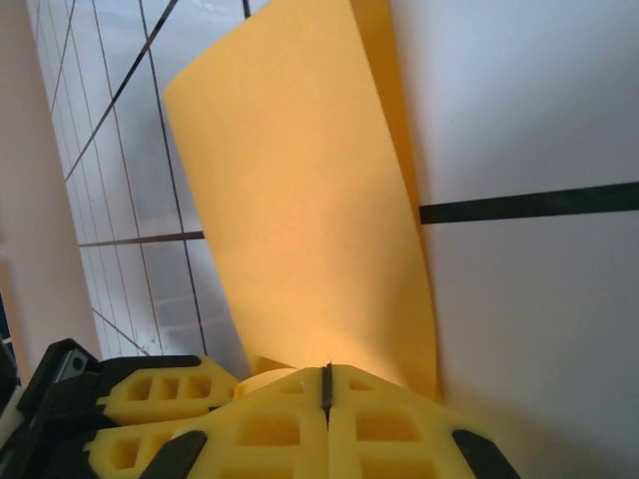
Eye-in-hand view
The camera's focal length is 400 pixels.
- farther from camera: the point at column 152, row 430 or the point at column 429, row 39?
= point at column 152, row 430
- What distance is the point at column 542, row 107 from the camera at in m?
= 0.062
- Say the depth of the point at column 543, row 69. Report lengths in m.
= 0.061
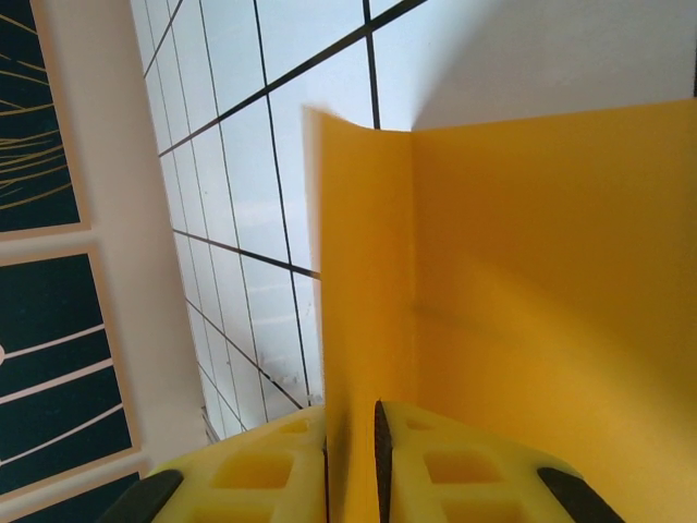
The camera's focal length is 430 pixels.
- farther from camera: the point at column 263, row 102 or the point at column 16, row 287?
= point at column 16, row 287
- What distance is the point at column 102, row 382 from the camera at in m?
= 0.615
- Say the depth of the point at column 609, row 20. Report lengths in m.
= 0.086
